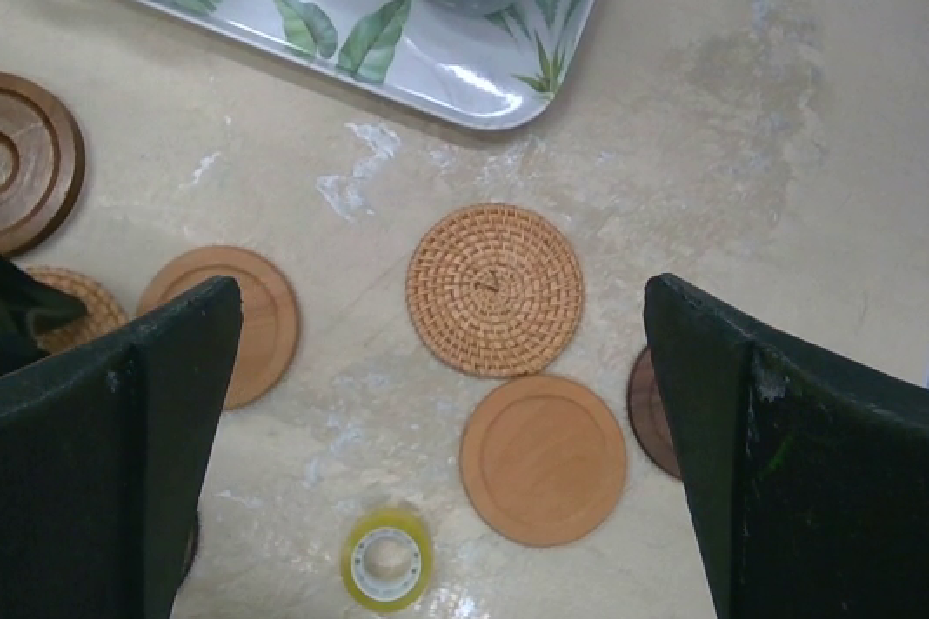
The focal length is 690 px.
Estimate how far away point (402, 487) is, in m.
0.37
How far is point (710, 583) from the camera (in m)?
0.12
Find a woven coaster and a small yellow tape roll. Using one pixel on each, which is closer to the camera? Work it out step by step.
Woven coaster: at (494, 275), depth ≈ 38.8 cm
Small yellow tape roll: at (383, 595), depth ≈ 34.9 cm
Compare the depths: 34.9 < 38.8
Answer: small yellow tape roll
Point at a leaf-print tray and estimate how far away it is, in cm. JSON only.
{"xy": [320, 4], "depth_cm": 40.8}
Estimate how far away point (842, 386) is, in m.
0.08
